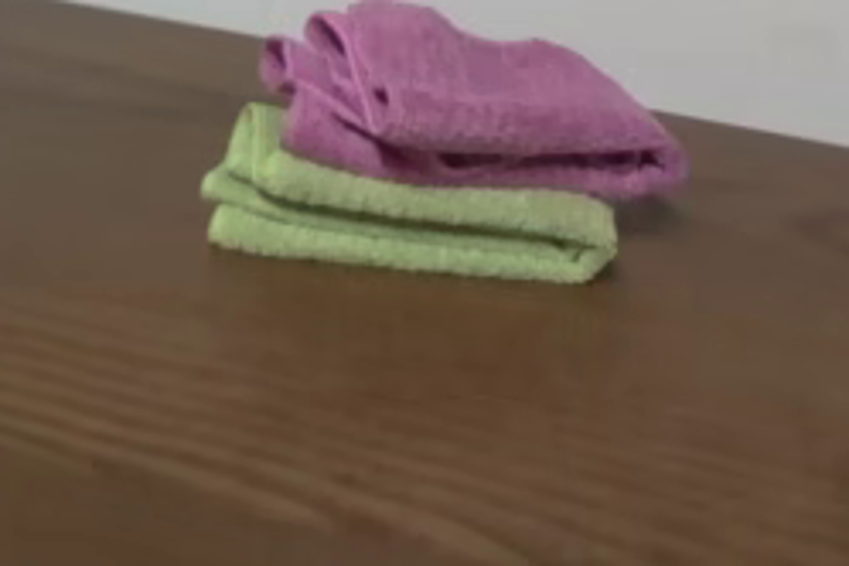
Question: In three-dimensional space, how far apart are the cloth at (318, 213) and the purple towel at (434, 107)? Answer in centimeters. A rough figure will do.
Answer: Just about 6 cm.

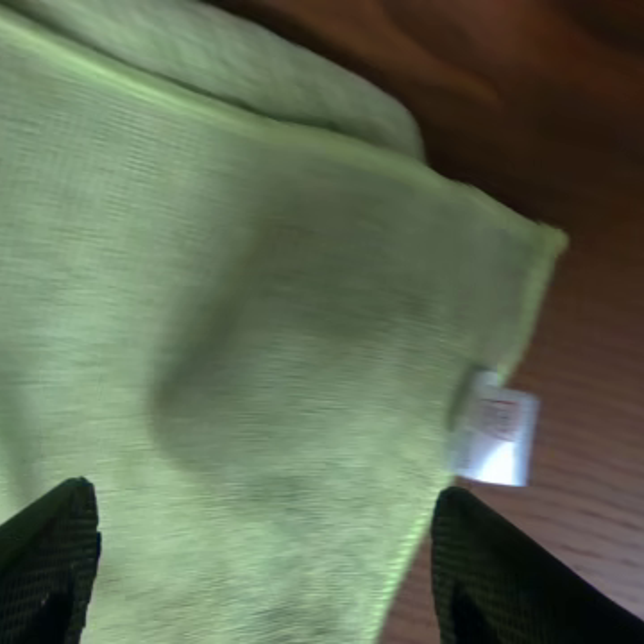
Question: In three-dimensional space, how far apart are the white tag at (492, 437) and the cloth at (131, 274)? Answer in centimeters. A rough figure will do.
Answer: Just about 10 cm.

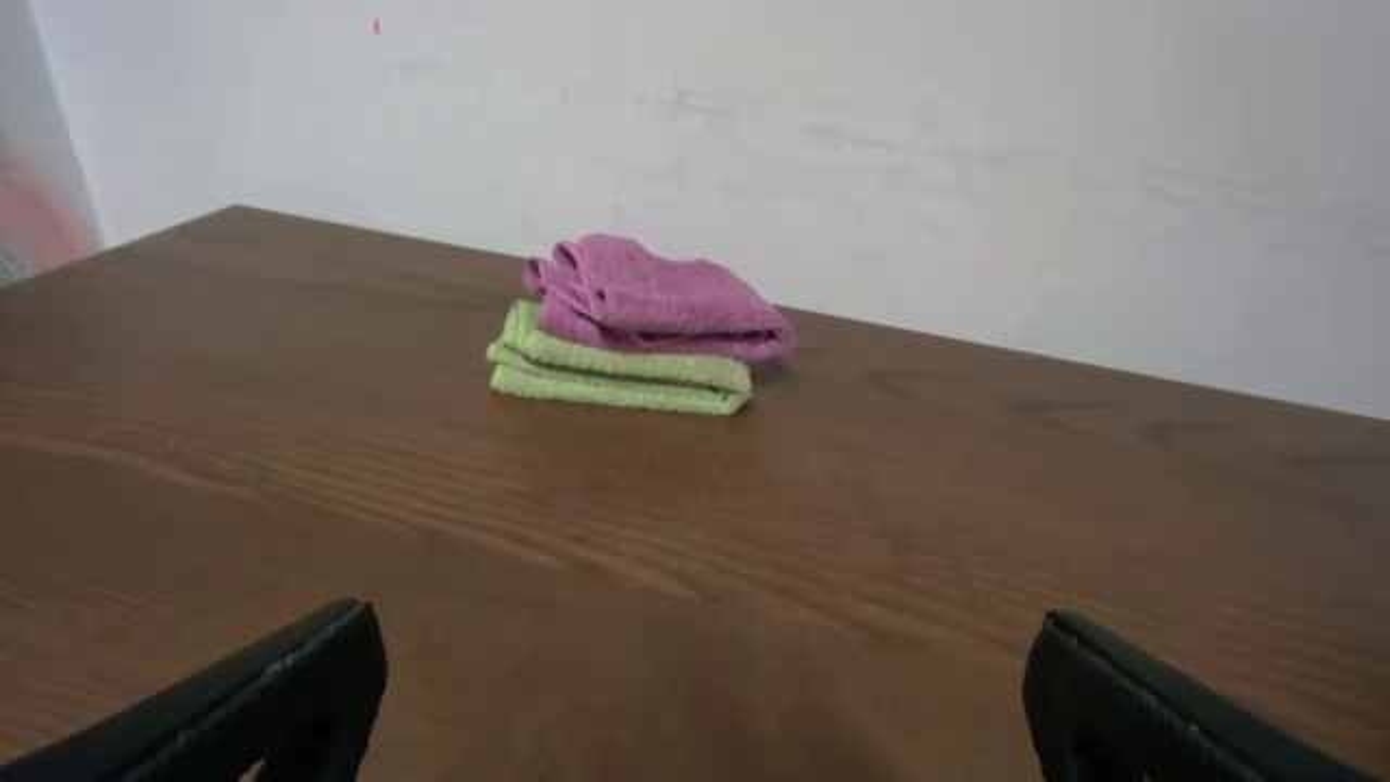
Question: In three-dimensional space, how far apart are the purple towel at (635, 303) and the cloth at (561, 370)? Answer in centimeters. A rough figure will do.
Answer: Just about 6 cm.

